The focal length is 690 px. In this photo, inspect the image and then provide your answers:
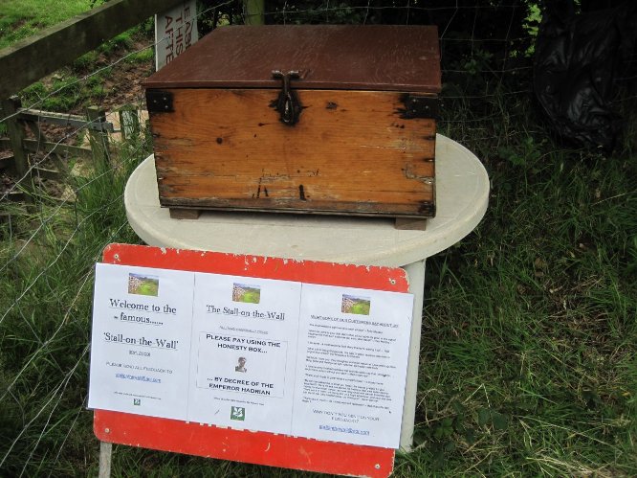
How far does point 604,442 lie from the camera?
2.30 meters

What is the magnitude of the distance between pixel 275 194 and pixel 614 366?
1489mm

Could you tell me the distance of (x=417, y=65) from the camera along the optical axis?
197cm

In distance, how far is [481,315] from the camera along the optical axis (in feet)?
9.19

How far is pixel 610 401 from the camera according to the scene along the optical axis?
2.48 metres

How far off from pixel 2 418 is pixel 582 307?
87.4 inches

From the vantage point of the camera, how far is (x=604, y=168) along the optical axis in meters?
3.26

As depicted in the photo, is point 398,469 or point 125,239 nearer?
point 398,469

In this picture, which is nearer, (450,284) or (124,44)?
(450,284)

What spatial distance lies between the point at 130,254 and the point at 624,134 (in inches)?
102

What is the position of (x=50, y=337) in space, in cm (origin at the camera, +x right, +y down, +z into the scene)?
(-105, 39, 272)

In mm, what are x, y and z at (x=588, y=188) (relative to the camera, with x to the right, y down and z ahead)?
(1243, -233, 3184)

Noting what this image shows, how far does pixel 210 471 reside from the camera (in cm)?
226

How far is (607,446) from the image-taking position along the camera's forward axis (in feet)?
7.54

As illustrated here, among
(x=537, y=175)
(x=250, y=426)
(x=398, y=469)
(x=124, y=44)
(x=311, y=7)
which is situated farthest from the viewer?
(x=124, y=44)

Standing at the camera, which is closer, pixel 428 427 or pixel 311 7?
pixel 428 427

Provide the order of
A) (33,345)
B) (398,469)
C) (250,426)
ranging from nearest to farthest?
(250,426) < (398,469) < (33,345)

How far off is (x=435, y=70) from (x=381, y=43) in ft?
1.21

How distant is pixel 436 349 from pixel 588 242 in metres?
0.90

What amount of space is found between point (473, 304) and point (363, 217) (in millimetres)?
973

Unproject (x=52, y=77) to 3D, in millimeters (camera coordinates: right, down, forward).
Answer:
(-2725, -1654, 7082)

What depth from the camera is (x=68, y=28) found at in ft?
7.20

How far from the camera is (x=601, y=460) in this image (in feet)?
7.45
